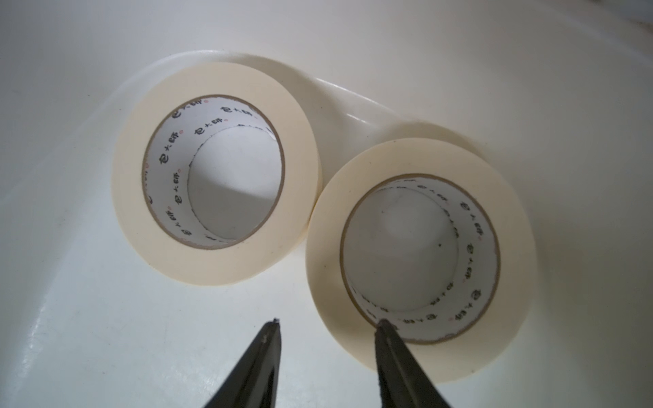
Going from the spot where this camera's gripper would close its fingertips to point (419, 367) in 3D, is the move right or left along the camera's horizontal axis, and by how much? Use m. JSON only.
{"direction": "right", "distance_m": 0.028}

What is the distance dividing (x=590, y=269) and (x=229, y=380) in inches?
8.65

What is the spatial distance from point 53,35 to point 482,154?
0.317 metres

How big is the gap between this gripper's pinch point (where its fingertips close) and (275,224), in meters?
0.055

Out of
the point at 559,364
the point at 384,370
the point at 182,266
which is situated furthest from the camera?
the point at 559,364

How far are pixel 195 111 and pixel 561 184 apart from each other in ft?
0.789

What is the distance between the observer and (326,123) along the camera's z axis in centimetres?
15.9

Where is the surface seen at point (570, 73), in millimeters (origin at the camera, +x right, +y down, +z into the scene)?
(174, -86, 162)

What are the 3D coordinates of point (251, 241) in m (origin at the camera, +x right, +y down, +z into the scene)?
(-0.038, 0.019, 0.121)

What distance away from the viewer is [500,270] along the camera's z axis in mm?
116

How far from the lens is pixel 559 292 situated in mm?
150

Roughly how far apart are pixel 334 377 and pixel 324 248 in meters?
0.089

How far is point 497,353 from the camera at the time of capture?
0.372ft

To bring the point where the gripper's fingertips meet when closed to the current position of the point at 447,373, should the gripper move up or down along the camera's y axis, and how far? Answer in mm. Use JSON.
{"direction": "down", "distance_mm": 28}

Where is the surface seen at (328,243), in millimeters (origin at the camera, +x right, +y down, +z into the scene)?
(2, 19, 119)

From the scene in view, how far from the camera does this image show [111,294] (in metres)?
0.157

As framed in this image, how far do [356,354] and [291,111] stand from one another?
0.123 metres

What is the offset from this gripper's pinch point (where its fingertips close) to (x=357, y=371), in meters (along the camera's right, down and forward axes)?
(0.021, 0.051, 0.053)

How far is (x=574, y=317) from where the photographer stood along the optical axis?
0.148 metres

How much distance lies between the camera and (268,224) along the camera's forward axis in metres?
0.121

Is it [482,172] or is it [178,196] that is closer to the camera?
[482,172]

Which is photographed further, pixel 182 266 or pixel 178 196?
pixel 178 196

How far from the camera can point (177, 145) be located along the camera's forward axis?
14.4 centimetres

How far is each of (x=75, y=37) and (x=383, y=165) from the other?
0.769 feet

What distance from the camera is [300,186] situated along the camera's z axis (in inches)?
4.82

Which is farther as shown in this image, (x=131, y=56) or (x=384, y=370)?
(x=131, y=56)

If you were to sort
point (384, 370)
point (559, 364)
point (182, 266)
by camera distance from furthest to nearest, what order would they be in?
point (559, 364) → point (182, 266) → point (384, 370)
